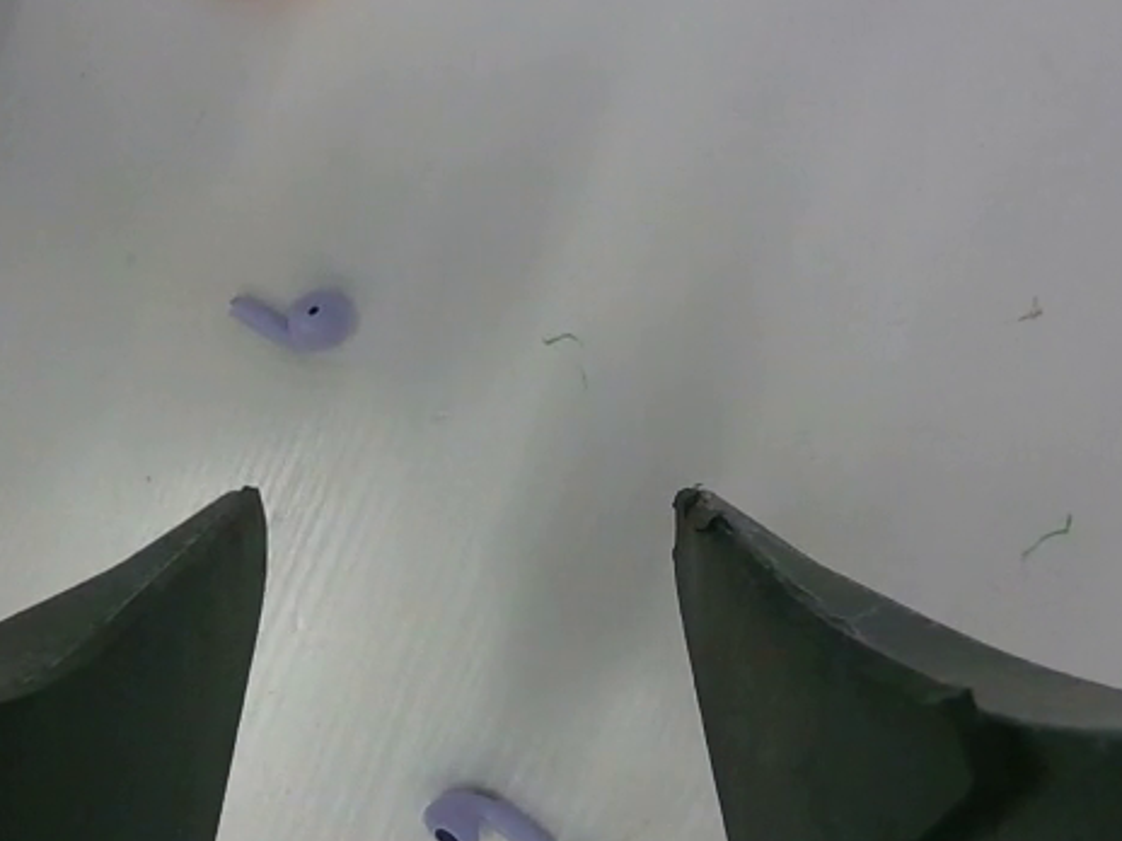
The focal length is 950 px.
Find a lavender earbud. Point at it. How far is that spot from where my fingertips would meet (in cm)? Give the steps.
Where the fingertips would meet: pixel (469, 508), depth: about 14.9 cm
Lavender earbud: pixel (477, 820), depth: about 23.7 cm
Ahead = object depth - fingertip depth = 23.7 - 14.9 = 8.8 cm
Right of the fingertips: about 0.1 cm
Down from the fingertips: about 8.9 cm
Distance = sqrt(ahead^2 + right^2 + down^2) = sqrt(8.8^2 + 0.1^2 + 8.9^2) = 12.5 cm
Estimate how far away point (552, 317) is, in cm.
25.7
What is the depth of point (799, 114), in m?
0.259
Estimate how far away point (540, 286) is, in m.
0.258
